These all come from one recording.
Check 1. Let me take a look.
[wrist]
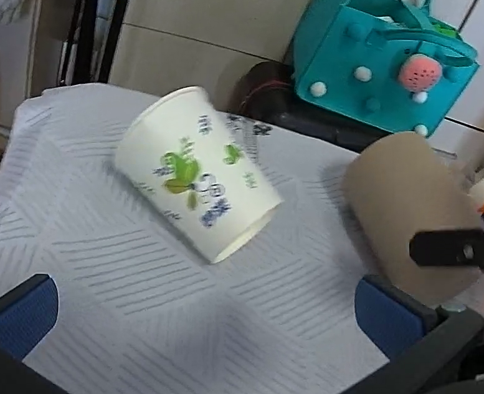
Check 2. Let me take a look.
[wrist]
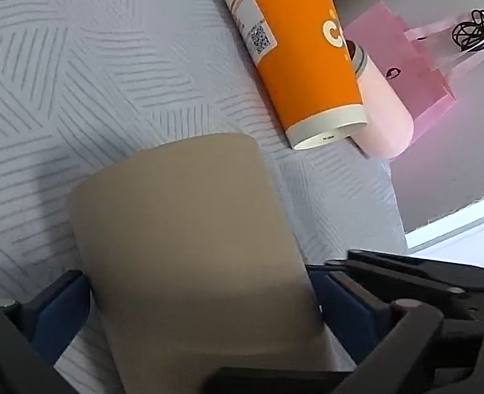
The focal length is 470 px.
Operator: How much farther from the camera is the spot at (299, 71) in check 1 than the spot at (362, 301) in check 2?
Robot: 24.1in.
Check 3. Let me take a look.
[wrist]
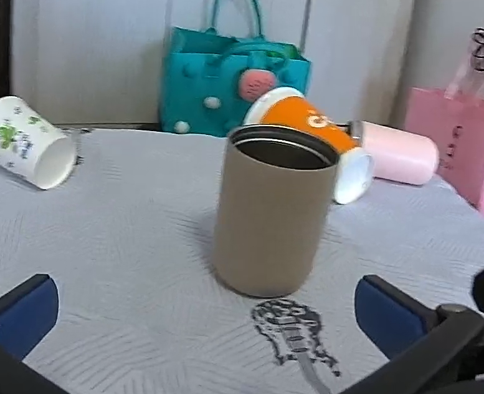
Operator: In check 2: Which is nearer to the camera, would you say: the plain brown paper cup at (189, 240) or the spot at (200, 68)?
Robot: The plain brown paper cup at (189, 240).
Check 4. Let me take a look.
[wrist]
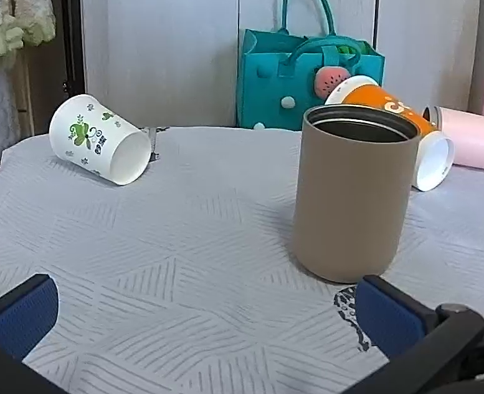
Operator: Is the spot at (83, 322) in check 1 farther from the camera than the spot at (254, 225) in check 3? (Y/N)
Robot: N.
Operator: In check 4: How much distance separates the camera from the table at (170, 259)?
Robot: 12.2in.
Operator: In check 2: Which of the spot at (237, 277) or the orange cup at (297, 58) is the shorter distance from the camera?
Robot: The spot at (237, 277).
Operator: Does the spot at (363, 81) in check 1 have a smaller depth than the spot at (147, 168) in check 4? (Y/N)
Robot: N.
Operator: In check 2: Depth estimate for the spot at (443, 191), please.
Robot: 33.2in.
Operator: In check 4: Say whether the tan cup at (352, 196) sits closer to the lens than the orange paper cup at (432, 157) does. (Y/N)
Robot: Y.
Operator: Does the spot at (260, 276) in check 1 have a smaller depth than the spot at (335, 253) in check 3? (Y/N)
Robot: Y.
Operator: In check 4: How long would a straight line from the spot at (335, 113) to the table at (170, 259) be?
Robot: 5.8in.
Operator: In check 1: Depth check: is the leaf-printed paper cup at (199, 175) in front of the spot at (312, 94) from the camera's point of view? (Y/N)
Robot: Y.
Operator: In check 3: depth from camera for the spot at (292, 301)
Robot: 12.5in.
